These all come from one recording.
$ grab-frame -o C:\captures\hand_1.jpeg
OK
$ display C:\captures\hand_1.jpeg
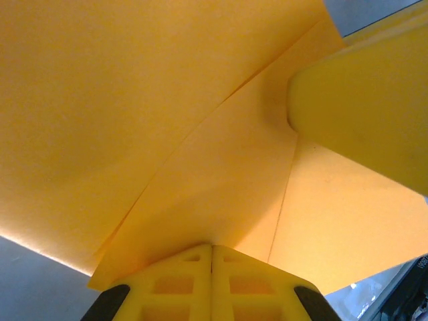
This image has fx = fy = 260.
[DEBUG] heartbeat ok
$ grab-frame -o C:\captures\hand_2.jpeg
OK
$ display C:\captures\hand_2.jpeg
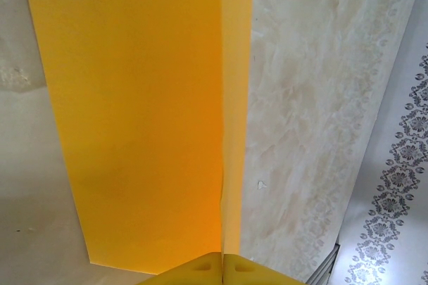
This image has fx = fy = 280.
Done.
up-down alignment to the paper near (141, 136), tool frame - Up 0.042 m
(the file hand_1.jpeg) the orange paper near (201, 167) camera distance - 0.078 m
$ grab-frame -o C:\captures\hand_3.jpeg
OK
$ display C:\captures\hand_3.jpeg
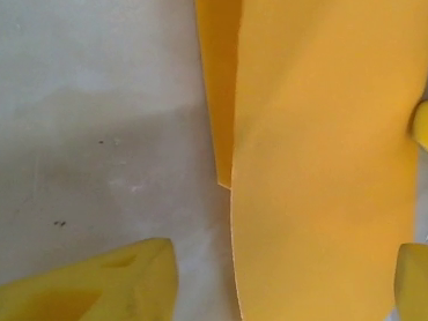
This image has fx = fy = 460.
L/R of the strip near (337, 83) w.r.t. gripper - Right
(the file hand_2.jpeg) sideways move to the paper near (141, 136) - Left 0.026 m
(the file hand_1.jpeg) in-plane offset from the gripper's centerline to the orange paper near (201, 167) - Left 0.003 m and up 0.037 m
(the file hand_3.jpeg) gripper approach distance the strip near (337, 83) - 0.056 m
